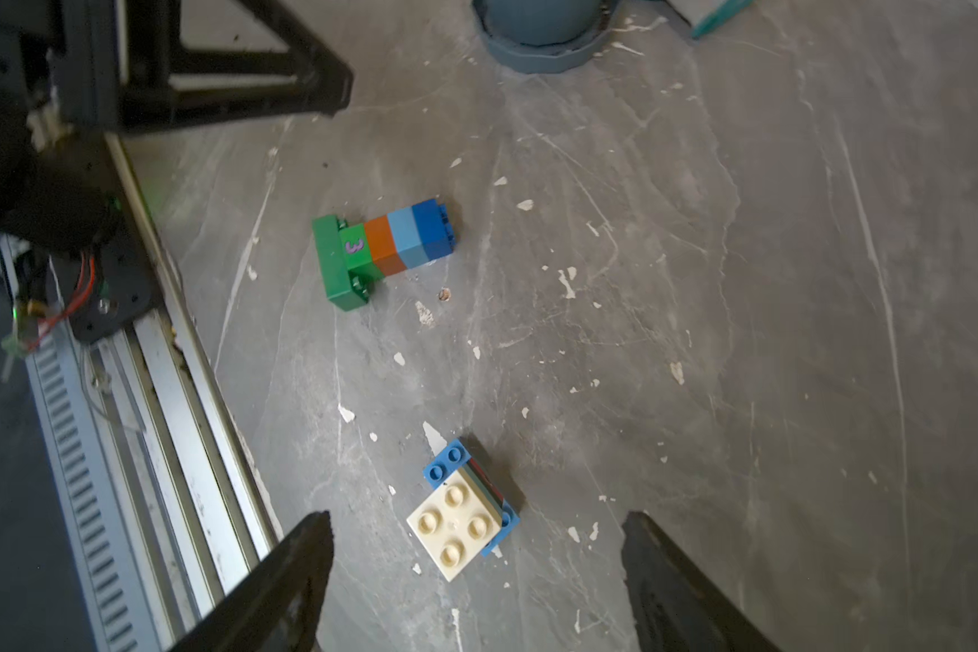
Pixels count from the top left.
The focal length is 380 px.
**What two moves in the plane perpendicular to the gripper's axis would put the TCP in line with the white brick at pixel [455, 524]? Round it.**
Left: 1 cm, down: 7 cm.

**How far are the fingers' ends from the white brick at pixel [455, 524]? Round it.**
9 cm.

